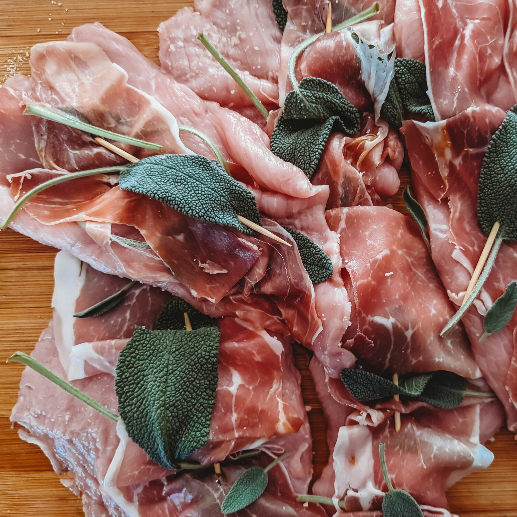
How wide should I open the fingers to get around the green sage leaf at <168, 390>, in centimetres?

Approx. 2.7 cm.

